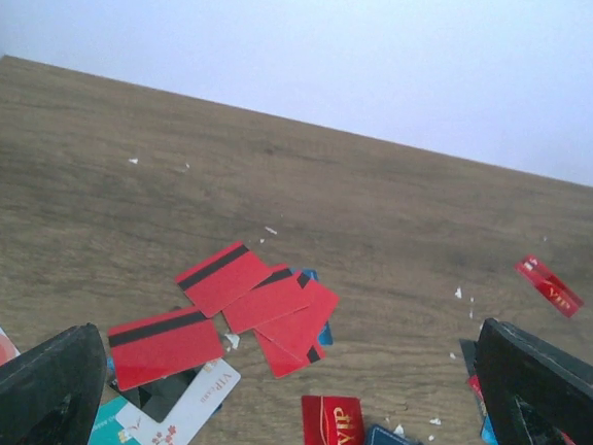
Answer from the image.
The remaining forward travel before the fingers are even with the blue VIP card at (326, 336) is 225 millimeters.
The sideways correction needed to align the end effector with the blue VIP card at (326, 336) is 36 millimeters right.
